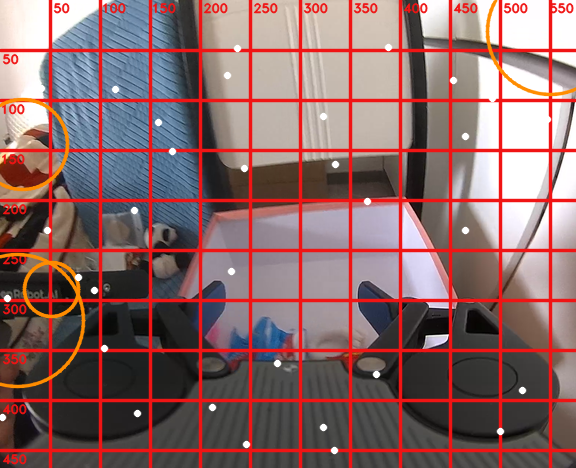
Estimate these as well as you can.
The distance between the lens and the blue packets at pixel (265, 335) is 314 millimetres.
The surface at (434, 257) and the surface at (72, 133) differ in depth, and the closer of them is the surface at (434, 257).
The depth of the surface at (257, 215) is 419 millimetres.
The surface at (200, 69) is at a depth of 319 millimetres.
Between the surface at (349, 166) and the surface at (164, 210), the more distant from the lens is the surface at (349, 166).
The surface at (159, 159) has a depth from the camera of 405 millimetres.
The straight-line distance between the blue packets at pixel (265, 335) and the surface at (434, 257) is 223 millimetres.
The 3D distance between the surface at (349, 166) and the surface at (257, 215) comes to 1039 millimetres.
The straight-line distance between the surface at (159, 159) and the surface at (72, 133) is 227 millimetres.
